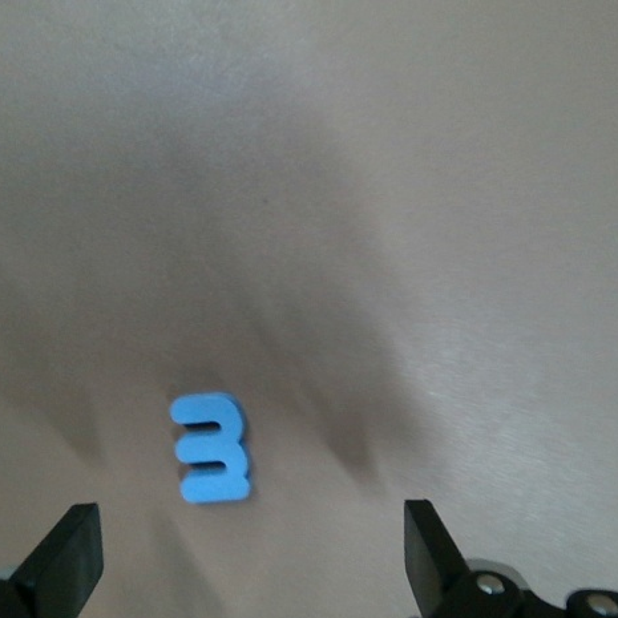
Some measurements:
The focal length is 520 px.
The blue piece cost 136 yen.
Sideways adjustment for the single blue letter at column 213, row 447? Close to 1.4 centimeters left.
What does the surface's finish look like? Mostly smooth, with a slight sheen
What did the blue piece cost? 136 yen
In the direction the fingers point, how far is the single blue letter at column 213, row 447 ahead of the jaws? Approx. 1.3 centimeters.
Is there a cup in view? No, there isn't.
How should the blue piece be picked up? Grip it gently by two opposite edges and lift it straight up.
